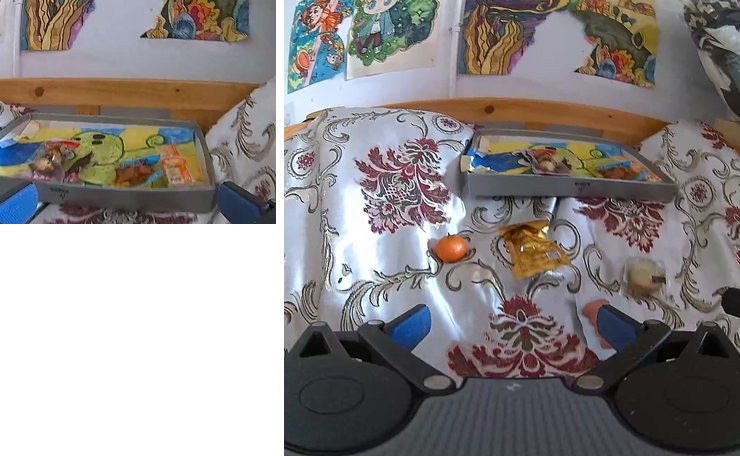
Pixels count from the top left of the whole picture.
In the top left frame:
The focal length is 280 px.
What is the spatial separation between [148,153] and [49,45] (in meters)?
0.347

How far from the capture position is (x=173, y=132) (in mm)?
533

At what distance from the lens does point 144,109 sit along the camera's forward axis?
0.548 metres

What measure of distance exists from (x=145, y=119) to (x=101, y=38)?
0.209m

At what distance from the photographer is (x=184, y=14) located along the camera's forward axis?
0.578m

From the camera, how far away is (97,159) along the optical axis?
1.481ft

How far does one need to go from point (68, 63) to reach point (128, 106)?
0.603ft

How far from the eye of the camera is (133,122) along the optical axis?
55.3 centimetres

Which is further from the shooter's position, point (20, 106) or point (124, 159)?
point (20, 106)

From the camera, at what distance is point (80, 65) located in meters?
0.618

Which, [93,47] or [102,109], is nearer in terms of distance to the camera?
[102,109]

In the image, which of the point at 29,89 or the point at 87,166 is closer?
the point at 87,166

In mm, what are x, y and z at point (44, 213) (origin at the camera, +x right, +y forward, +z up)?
(-115, 316, -126)

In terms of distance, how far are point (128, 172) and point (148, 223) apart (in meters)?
0.079

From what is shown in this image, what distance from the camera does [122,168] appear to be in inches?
14.52

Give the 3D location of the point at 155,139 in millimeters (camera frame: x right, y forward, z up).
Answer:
(33, 522, -51)

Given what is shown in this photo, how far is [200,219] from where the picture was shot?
0.981ft
